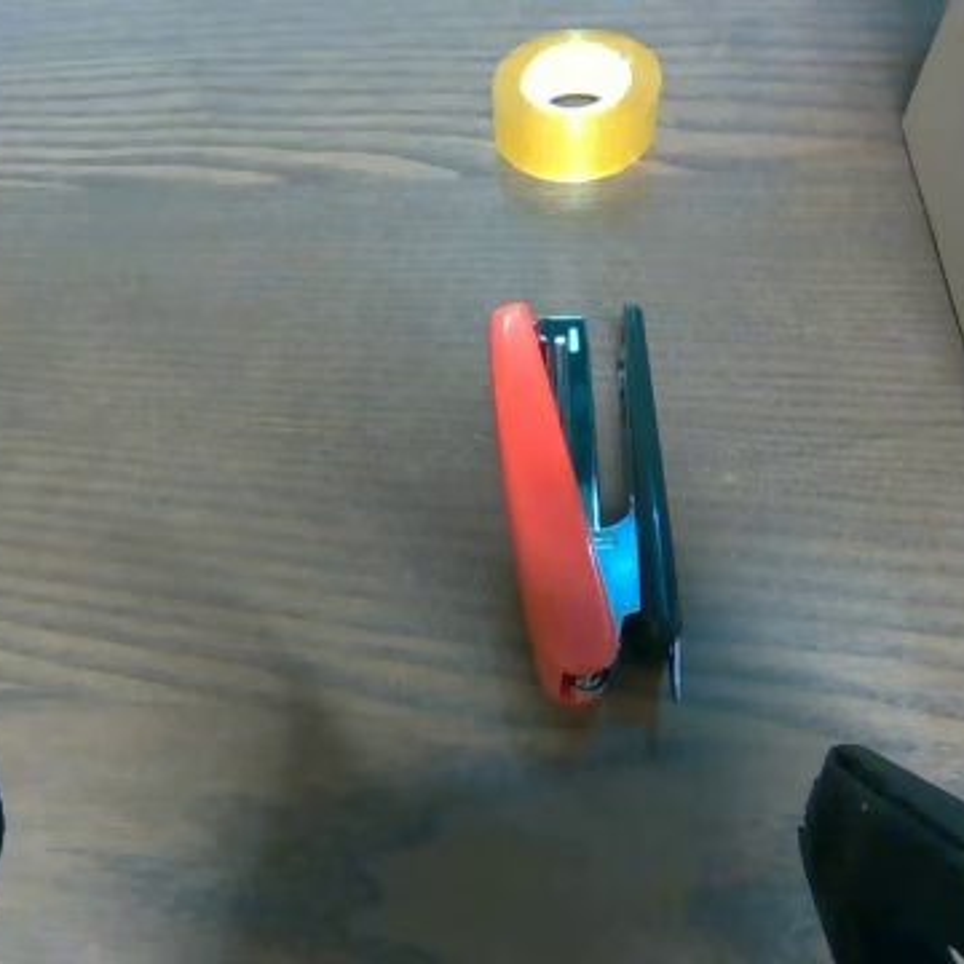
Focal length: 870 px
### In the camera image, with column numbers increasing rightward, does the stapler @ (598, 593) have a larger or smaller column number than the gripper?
larger

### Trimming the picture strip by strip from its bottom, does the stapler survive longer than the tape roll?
no

